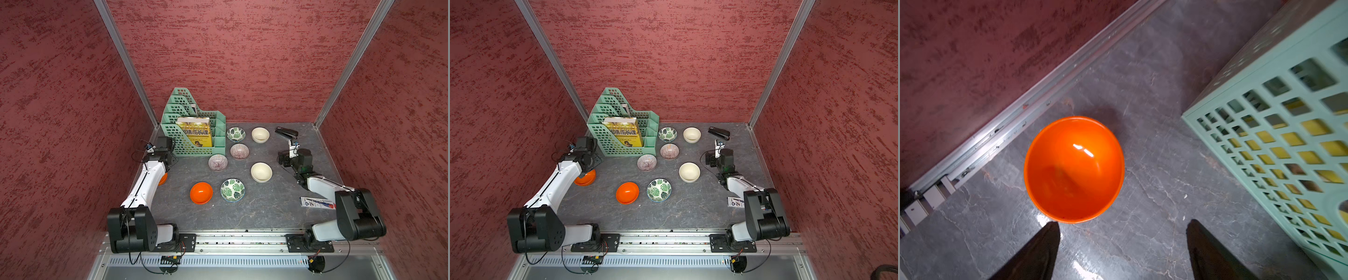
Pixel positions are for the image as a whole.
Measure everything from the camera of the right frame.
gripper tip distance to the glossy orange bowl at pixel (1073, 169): 141 millimetres
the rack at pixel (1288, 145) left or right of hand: right
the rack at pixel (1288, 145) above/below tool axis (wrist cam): 17 millimetres up
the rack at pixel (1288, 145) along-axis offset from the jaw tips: 66 millimetres
